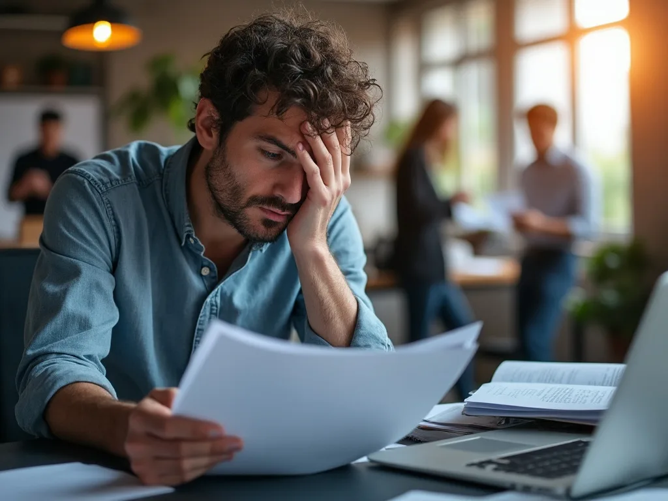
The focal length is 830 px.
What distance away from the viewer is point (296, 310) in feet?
4.78

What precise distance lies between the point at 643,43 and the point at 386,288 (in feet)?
5.90

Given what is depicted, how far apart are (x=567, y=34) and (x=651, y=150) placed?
62.2 inches

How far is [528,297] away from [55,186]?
3024mm

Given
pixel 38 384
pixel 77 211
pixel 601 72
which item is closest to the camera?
pixel 38 384

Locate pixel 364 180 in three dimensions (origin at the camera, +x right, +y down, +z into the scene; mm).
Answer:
(296, -670, 7902)

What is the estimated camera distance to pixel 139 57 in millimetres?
7215

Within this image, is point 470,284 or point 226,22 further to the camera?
point 226,22

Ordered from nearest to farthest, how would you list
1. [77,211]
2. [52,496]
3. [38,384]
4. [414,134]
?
[52,496] → [38,384] → [77,211] → [414,134]

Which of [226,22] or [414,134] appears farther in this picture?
[226,22]

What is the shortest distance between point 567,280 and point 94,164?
3.02m

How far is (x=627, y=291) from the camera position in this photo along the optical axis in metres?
4.12

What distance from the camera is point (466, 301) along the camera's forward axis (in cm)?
491

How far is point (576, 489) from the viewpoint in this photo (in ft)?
2.40

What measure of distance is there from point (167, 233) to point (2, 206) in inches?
237

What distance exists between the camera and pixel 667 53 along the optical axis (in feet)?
13.3

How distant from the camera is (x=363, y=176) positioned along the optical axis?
7.77m

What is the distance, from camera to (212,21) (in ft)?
24.5

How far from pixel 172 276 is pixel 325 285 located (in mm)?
249

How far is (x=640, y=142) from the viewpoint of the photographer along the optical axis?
4312 millimetres

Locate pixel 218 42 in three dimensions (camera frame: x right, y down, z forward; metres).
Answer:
(-0.20, -0.37, 1.46)

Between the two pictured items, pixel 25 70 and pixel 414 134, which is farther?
pixel 25 70

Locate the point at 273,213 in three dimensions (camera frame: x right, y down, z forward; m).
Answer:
(-0.10, -0.06, 1.32)
